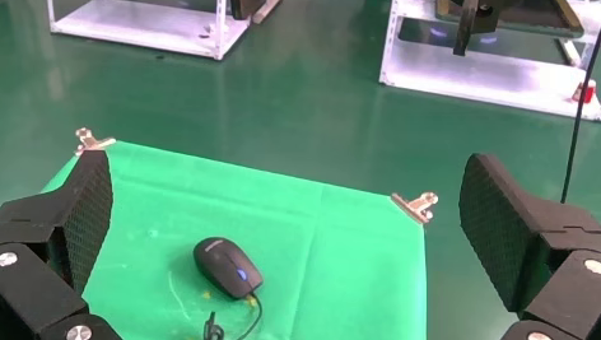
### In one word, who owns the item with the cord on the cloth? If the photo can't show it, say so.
Unknown

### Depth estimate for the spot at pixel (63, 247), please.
~11.9 cm

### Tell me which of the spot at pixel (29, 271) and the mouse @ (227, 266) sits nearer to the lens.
the spot at pixel (29, 271)

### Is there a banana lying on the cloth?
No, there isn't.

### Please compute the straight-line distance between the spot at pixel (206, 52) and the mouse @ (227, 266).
~241.9 cm

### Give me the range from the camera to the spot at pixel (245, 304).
~84.5 cm

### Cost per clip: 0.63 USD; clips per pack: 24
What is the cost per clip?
The cost per clip is 0.63 USD.

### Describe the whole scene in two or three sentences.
A dark computer mouse with a cord rests on a bright green cloth held by metal clips. Black gripper fingers reach in from the left and right edges. Behind the cloth is a dark green floor with pale metal frames standing on it.

